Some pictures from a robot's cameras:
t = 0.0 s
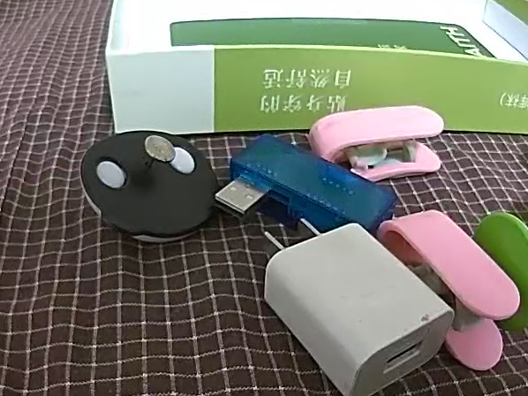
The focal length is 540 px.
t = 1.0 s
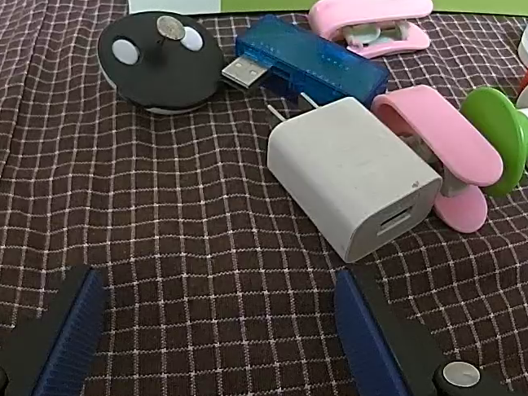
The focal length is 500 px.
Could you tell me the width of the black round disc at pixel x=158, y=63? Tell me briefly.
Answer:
Close to 0.043 metres.
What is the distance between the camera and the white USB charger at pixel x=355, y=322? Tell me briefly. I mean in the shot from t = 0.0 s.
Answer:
The camera is 0.122 metres from the white USB charger at pixel x=355, y=322.
